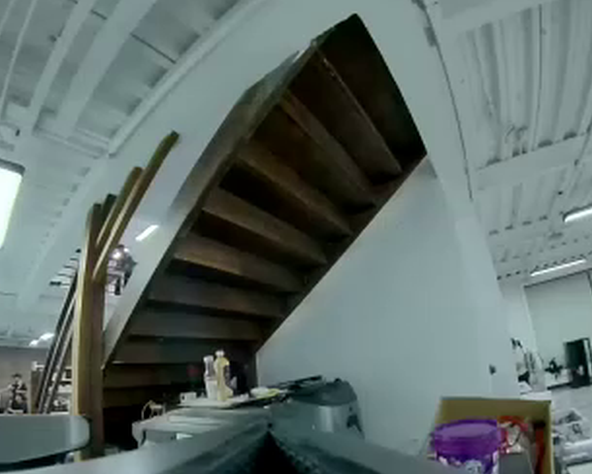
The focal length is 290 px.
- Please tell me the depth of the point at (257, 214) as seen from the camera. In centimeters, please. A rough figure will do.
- 163cm, roughly.
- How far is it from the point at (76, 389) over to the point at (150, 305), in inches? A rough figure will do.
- It's about 27in.
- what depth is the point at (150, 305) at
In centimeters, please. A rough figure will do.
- 164cm or so.
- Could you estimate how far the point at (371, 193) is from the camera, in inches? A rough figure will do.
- Roughly 81in.
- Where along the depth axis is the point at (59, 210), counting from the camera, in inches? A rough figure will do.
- Estimated at 84in.
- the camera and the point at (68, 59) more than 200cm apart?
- no
